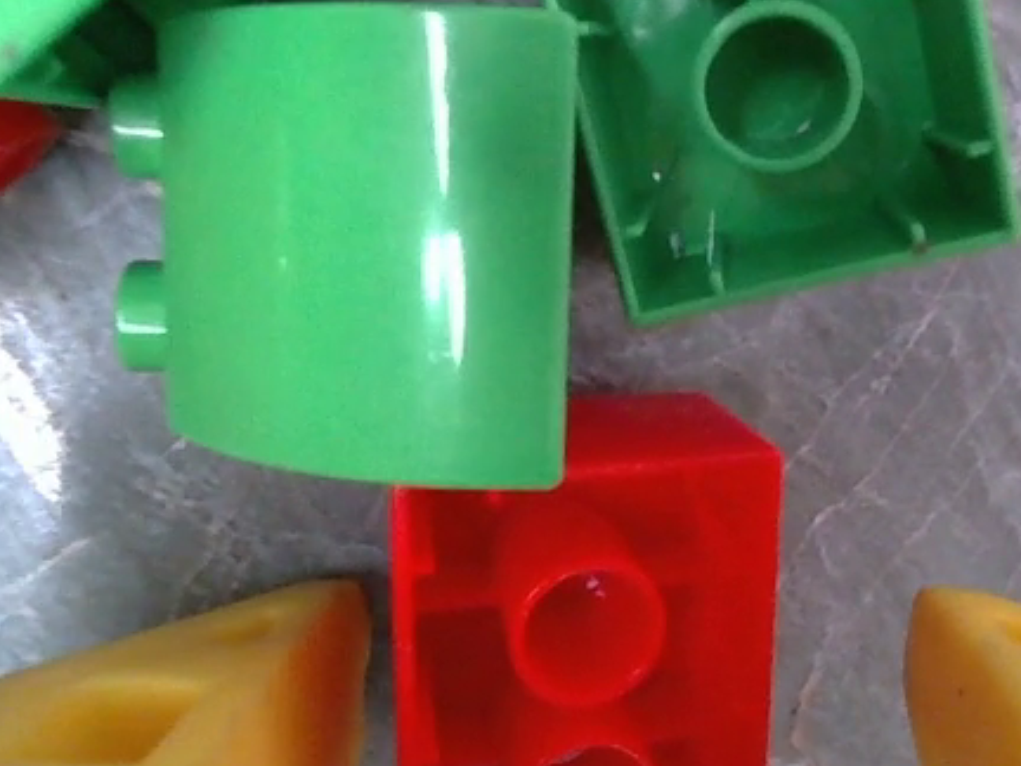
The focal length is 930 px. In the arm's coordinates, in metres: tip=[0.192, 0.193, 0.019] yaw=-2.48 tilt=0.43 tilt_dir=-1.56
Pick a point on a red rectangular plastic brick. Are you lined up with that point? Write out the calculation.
Red rectangular plastic brick: pixel (584, 627)
Spot straight below the gripper: (642, 631)
Gap right in the image ≈ -0.009 m
Gap up in the image ≈ 0.010 m
Image right, in the arm's axes = (cos(yaw), sin(yaw)) = (cos(-2.48), sin(-2.48)) = (-0.789, -0.614)
Image up, in the arm's axes = (-sin(yaw), cos(yaw)) = (0.614, -0.789)
Move = gap right × image right + gap up × image up = -0.009 × (-0.789, -0.614) + 0.010 × (0.614, -0.789) = (0.013, -0.002) m
New position = tip + move = (0.192, 0.193) + (0.013, -0.002) = (0.205, 0.191) m
Distance to move = √(0.013² + (-0.002)²) = 0.013 m
Lined up (within 0.02 m)? 0.013 < 0.02, so yes
